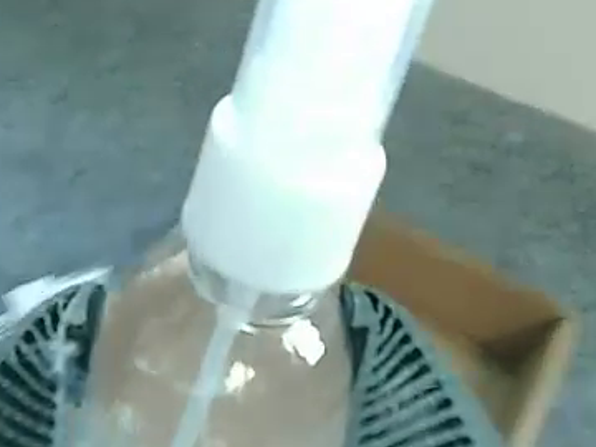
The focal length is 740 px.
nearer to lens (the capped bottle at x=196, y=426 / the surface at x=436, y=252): The capped bottle at x=196, y=426.
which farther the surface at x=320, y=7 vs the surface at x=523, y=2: The surface at x=523, y=2.
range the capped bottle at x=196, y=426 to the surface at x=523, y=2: 37.0 cm.
